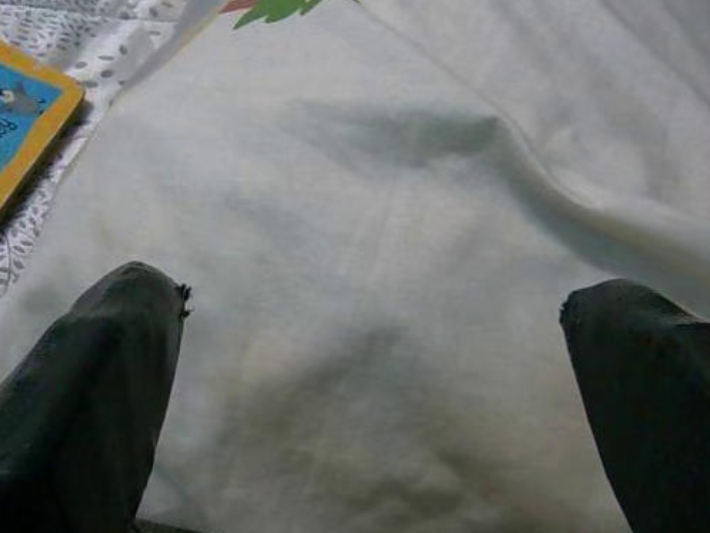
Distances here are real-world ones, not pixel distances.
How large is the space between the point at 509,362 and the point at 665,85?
11.4 centimetres

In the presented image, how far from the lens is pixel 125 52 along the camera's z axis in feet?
1.173

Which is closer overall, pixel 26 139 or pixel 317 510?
pixel 317 510

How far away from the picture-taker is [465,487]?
0.157 meters

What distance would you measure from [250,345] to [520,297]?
7.2 cm

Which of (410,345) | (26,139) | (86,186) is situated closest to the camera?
(410,345)

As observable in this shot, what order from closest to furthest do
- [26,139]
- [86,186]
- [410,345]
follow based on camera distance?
[410,345] < [86,186] < [26,139]

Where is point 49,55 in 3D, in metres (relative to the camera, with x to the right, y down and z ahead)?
(-0.174, -0.120, 0.326)

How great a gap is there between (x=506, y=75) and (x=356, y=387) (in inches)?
4.08

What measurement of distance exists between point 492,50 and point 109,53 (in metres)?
0.262

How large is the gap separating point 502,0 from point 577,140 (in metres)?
0.066

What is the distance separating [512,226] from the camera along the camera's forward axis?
0.155 metres

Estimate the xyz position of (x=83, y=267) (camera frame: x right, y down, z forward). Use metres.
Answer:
(-0.082, 0.001, 0.172)

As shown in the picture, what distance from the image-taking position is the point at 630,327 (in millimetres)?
82

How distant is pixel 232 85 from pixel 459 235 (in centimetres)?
8.8

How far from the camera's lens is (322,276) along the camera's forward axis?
155 mm

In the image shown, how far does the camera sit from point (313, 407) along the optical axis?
0.157 metres

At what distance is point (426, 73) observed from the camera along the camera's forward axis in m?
0.170

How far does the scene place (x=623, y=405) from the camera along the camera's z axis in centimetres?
8.5

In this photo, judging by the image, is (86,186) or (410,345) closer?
(410,345)

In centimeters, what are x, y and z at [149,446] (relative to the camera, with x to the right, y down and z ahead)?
(-3.0, 2.7, 8.4)

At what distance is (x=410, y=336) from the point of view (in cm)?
15.0

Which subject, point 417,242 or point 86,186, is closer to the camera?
point 417,242
